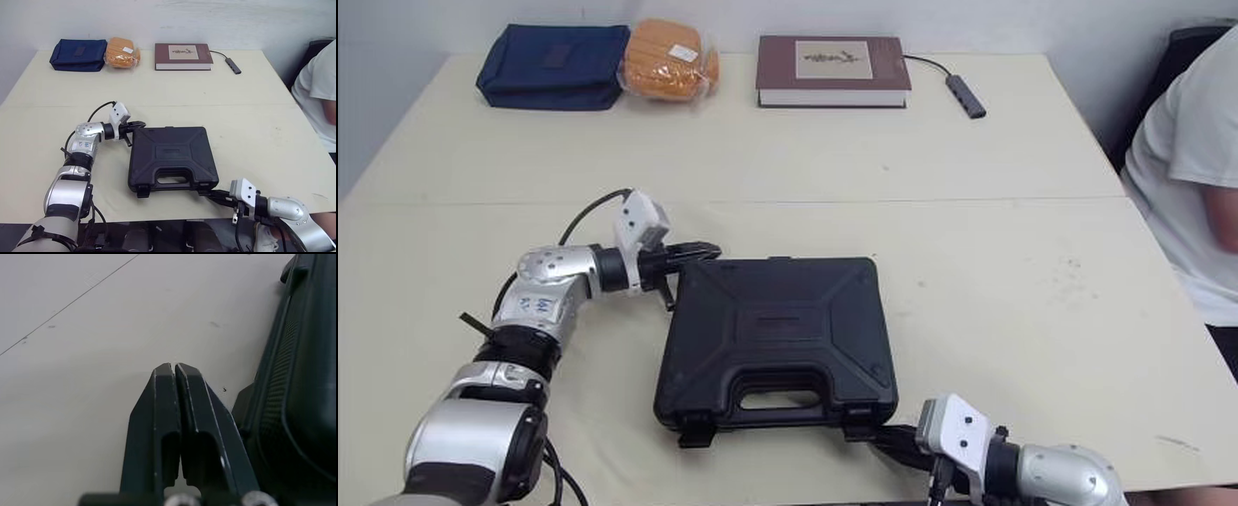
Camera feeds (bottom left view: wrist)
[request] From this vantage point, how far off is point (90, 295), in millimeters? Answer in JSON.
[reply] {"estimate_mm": 191}
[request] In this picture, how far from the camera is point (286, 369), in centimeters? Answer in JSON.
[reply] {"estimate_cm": 8.1}
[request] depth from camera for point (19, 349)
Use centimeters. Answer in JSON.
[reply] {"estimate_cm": 14.5}
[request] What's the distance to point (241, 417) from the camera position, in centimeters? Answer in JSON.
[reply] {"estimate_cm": 8.7}
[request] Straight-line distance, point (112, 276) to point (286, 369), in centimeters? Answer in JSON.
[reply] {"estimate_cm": 19.7}
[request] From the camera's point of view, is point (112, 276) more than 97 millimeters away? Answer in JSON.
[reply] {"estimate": true}
